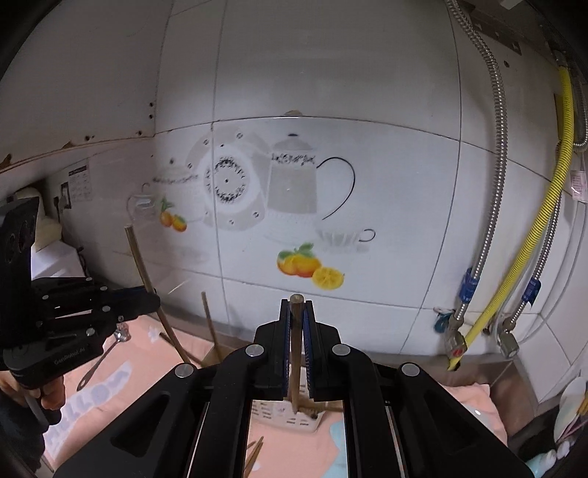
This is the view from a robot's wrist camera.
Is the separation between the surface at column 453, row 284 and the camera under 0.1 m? no
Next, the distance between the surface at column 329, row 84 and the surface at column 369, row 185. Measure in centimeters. 13.5 cm
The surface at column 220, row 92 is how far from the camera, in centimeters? 24.4 cm
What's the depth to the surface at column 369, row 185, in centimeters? 25.5 cm
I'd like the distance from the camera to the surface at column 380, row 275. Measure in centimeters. 30.0 cm
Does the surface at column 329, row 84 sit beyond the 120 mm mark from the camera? yes
